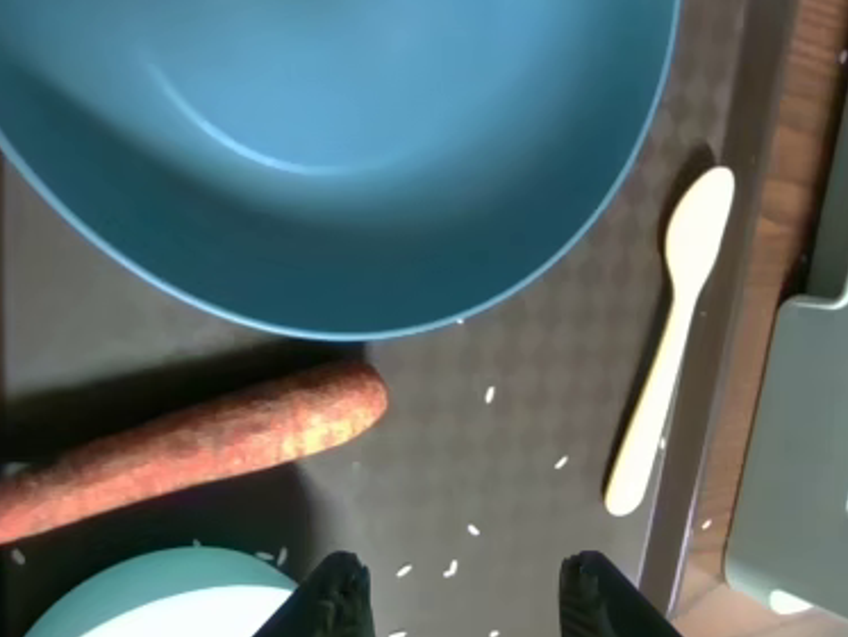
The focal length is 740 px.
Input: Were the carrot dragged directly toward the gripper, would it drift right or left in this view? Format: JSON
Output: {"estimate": "right"}
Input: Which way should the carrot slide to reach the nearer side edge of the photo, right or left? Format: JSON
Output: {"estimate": "left"}
